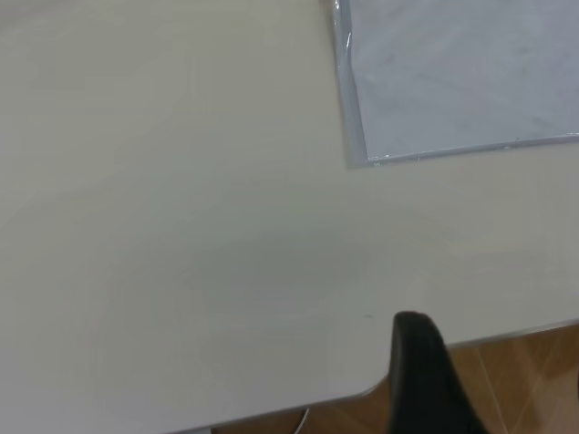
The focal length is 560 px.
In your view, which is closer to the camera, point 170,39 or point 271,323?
point 271,323

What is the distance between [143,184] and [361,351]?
0.261 meters

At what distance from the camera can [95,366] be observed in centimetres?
47.1

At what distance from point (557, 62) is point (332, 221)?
0.994 feet

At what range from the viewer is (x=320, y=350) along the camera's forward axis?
1.543 feet

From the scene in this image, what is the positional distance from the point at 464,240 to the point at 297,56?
0.266 meters

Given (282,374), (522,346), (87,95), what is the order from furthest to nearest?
1. (522,346)
2. (87,95)
3. (282,374)

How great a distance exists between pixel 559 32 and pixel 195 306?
48.3 cm

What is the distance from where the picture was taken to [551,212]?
20.47 inches

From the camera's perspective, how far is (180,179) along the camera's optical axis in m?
0.548

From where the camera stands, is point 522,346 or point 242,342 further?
point 522,346

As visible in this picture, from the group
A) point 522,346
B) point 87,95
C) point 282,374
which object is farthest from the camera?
point 522,346

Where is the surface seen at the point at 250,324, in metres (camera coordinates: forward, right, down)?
(0.482, -0.034, 0.093)

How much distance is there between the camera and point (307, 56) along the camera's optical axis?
0.609 meters

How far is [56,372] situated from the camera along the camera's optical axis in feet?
1.543

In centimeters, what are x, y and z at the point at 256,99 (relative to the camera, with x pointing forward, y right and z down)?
(58.6, -3.4, -12.3)

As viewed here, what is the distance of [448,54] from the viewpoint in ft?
1.980

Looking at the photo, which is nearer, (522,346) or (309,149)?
(309,149)

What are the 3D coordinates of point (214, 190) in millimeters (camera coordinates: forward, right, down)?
(542, -72, -26)

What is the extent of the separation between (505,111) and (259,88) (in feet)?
0.831

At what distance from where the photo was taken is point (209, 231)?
0.522 metres

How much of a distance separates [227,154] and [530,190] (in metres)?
0.293

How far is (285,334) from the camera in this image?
477mm
